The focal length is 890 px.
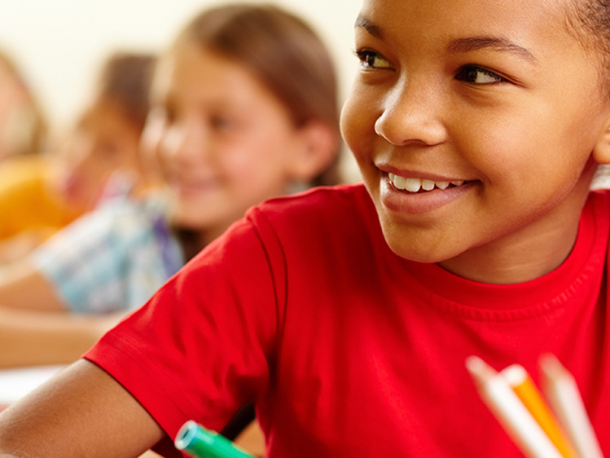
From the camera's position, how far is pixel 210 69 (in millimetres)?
1379

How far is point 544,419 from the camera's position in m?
0.38

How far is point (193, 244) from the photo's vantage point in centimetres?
147

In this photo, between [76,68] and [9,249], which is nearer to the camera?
[9,249]

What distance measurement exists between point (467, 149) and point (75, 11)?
9.94 ft

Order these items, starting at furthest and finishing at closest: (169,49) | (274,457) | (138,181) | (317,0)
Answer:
(317,0) > (138,181) > (169,49) > (274,457)

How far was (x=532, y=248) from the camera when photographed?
0.73 meters

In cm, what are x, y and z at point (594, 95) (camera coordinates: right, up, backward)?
(21, 10, -64)

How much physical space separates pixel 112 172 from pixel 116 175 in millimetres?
24

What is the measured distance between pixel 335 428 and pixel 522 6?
0.33 meters

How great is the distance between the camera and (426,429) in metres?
0.67

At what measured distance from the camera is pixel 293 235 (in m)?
0.72

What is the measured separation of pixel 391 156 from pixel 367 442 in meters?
0.21

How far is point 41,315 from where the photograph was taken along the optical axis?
1484mm

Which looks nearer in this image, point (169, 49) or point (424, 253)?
point (424, 253)

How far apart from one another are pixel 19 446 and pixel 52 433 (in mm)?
23

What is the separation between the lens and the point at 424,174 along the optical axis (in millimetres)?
618

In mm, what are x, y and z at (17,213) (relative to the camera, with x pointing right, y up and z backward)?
(-795, 44, -2469)

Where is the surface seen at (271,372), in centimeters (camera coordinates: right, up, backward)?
(-3, -11, -71)

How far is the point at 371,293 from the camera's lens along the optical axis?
71 cm

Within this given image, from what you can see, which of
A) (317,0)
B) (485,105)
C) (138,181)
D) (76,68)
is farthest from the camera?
(76,68)

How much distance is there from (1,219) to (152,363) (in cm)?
198

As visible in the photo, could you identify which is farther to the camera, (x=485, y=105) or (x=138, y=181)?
(x=138, y=181)
